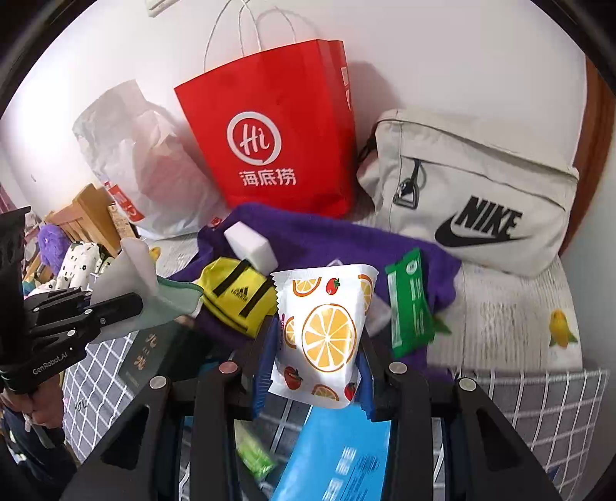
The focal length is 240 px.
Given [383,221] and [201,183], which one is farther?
[201,183]

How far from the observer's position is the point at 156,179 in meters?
0.315

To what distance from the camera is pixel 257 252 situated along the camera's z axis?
291mm

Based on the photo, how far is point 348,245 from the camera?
331mm

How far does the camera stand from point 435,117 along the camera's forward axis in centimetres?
22.2

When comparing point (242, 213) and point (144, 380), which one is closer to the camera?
point (144, 380)

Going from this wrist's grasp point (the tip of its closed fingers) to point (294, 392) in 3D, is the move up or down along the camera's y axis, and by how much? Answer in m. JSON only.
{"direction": "down", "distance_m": 0.027}

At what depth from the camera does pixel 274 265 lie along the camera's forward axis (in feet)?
1.051

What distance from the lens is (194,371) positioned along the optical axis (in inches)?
9.56

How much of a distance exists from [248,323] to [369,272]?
0.197 metres

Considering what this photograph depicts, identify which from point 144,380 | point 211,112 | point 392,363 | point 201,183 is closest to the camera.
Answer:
point 392,363

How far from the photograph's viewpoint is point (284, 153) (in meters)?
0.293

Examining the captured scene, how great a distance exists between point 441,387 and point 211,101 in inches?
14.64

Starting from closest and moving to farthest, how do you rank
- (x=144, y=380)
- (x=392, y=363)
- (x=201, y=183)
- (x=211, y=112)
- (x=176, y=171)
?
(x=392, y=363), (x=144, y=380), (x=211, y=112), (x=176, y=171), (x=201, y=183)

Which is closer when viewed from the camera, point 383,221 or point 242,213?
point 383,221

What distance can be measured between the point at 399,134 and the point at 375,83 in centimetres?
12.6

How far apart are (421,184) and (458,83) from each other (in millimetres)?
209

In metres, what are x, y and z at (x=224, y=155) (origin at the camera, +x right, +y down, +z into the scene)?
(-0.136, -0.165, 0.322)

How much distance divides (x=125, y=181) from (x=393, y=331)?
1.491 ft

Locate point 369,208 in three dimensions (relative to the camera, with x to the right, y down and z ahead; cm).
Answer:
(9.7, -9.2, 39.1)

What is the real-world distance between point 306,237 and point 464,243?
225 millimetres

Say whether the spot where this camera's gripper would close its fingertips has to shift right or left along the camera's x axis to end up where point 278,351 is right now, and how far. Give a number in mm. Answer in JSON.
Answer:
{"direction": "left", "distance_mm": 18}

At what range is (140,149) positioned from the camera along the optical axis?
0.270m

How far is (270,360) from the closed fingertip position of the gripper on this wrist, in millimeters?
40

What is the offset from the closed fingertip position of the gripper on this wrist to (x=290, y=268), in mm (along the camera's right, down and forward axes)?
(-33, -28, 200)

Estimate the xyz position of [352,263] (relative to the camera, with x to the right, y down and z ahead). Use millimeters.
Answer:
(53, 1, 318)

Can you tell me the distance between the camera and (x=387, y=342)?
23.7cm
